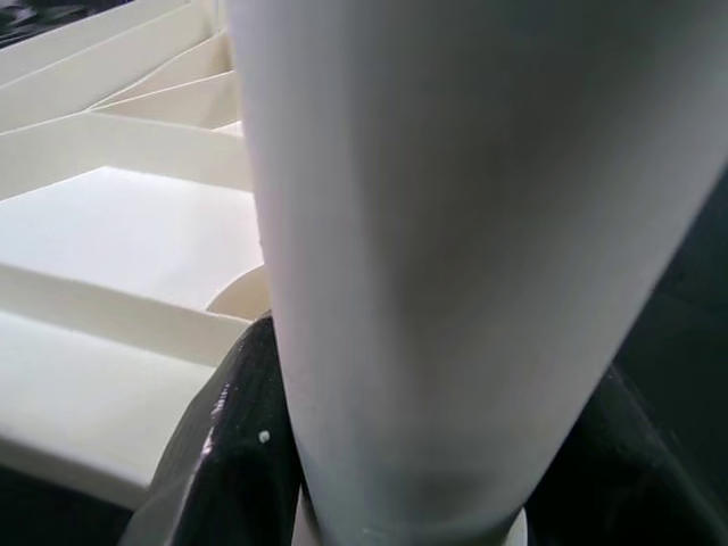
1. Tell me the distance from the viewpoint to the spot at pixel x=486, y=104. Give it in centimetres.
approx. 3.9 cm
2. Hey, which is nearer the camera, the spot at pixel x=222, y=389 or the spot at pixel x=687, y=105?
the spot at pixel x=687, y=105
3. Does the spot at pixel x=208, y=436 fall at a range of less than 8 cm from the camera? True or false?
true
4. More than 6.4 cm between the camera and the spot at pixel x=437, y=226? True or false?
false
5. For this image, determine the depth of the spot at pixel x=568, y=446. Give it in centimetres.
approx. 5.7 cm
6. depth of the spot at pixel x=465, y=158
Give it in centimetres.
approx. 4.2 cm
